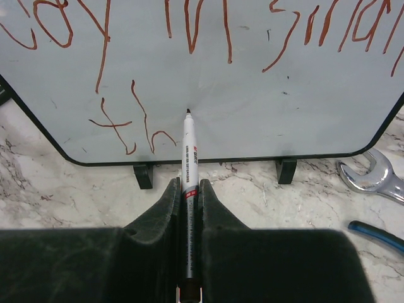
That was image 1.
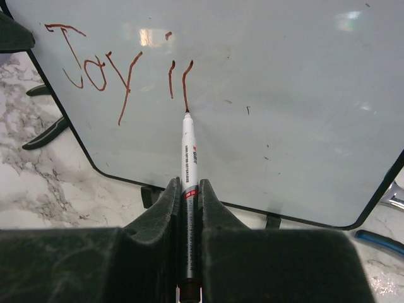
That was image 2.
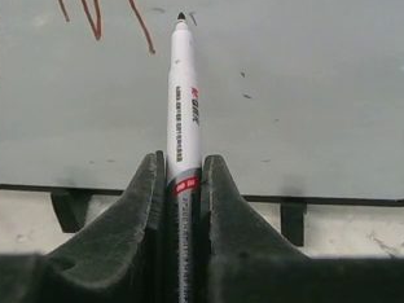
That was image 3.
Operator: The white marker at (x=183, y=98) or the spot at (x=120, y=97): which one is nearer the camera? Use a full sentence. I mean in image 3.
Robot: From the camera's viewpoint, the closer of the white marker at (x=183, y=98) and the spot at (x=120, y=97) is the white marker at (x=183, y=98).
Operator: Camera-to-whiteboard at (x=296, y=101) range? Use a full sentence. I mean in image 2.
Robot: The distance from the camera to the whiteboard at (x=296, y=101) comes out to 6.3 inches.
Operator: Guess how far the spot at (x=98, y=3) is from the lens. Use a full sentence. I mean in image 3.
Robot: The distance from the camera to the spot at (x=98, y=3) is 8.6 inches.
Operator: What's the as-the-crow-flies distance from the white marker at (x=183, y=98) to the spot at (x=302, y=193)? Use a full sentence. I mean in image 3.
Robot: The actual distance between the white marker at (x=183, y=98) and the spot at (x=302, y=193) is close to 5.8 inches.
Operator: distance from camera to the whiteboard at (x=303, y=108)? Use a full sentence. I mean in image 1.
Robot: Looking through the camera, the whiteboard at (x=303, y=108) is about 7.3 inches away.
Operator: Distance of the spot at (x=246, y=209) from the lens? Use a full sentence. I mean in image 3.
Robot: In camera coordinates, the spot at (x=246, y=209) has a depth of 4.0 inches.
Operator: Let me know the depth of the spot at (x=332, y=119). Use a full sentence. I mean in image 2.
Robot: The camera is separated from the spot at (x=332, y=119) by 6.4 inches.
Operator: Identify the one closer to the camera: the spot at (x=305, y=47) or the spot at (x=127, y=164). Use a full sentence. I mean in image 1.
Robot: The spot at (x=305, y=47) and the spot at (x=127, y=164) differ in depth, and the closer of them is the spot at (x=305, y=47).
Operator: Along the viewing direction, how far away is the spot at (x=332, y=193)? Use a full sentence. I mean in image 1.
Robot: Looking through the camera, the spot at (x=332, y=193) is about 9.7 inches away.
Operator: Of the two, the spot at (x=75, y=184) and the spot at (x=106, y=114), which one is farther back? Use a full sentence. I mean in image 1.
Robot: Comparing the spot at (x=106, y=114) and the spot at (x=75, y=184), the more distant object is the spot at (x=75, y=184).
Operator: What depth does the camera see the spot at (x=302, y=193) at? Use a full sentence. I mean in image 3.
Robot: The spot at (x=302, y=193) has a depth from the camera of 11.1 inches.
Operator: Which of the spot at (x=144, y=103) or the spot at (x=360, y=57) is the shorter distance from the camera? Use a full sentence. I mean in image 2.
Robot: Of the spot at (x=144, y=103) and the spot at (x=360, y=57), the shallower in depth is the spot at (x=360, y=57).
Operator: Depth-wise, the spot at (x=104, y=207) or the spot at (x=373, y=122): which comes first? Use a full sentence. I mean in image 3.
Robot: From the camera's viewpoint, the closer of the spot at (x=104, y=207) and the spot at (x=373, y=122) is the spot at (x=373, y=122).
